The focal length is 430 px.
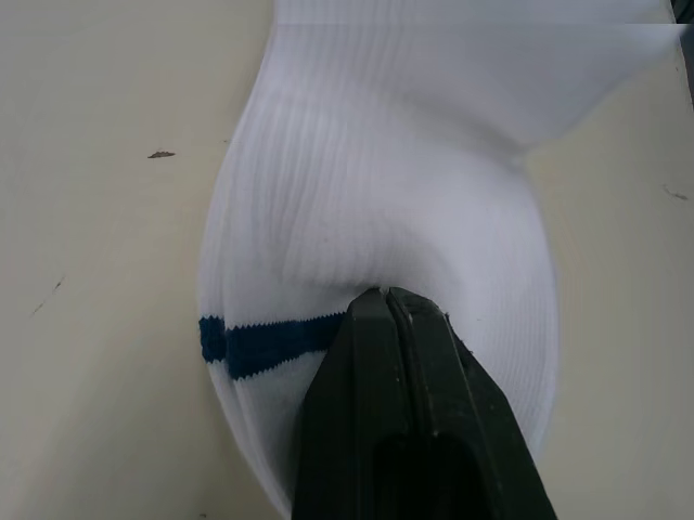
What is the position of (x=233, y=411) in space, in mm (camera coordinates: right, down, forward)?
(-22, 30, 85)

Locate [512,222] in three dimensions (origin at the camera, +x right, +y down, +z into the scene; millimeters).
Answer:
(43, -9, 112)

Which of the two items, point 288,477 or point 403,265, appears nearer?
point 288,477

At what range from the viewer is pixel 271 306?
8.1 centimetres

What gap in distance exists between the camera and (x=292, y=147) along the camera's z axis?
9.2 cm

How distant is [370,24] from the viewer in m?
0.100

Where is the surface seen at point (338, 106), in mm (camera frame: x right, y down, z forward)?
(-2, -35, 97)

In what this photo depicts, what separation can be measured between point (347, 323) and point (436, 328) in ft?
0.048

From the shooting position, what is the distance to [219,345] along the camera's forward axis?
8.0 centimetres

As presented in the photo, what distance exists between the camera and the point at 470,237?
0.106 m

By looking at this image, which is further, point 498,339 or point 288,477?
point 498,339

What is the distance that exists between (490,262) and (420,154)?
0.105ft

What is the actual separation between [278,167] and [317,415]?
0.052 m

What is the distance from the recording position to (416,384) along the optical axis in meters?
0.062

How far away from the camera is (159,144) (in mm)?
110

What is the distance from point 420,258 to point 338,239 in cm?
2.1

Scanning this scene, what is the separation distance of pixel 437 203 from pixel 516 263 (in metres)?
0.027

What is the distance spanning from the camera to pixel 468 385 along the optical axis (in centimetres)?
6.2

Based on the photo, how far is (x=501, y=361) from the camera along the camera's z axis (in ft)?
0.328
